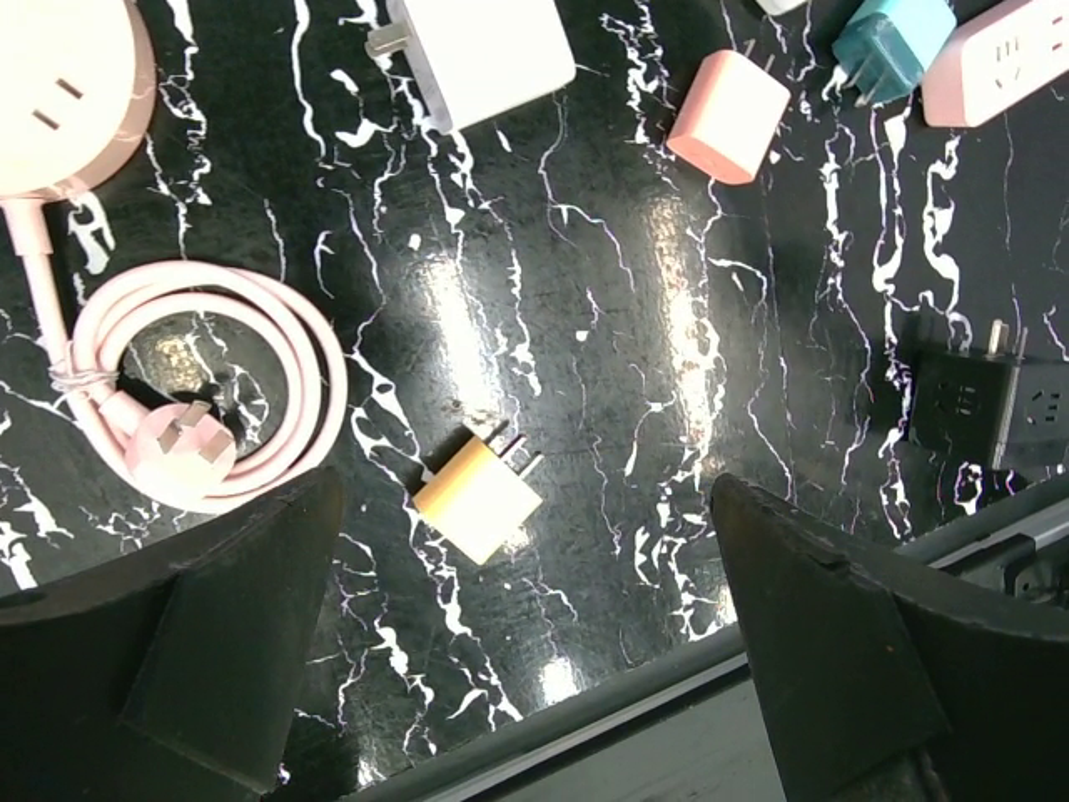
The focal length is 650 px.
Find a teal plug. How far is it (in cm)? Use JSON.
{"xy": [892, 40], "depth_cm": 30.7}
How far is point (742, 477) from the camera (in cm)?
36.9
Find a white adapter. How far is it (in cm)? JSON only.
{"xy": [485, 57], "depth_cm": 24.6}
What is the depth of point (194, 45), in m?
0.24
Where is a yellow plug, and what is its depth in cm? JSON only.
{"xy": [476, 502], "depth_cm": 29.0}
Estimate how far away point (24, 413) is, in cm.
25.0
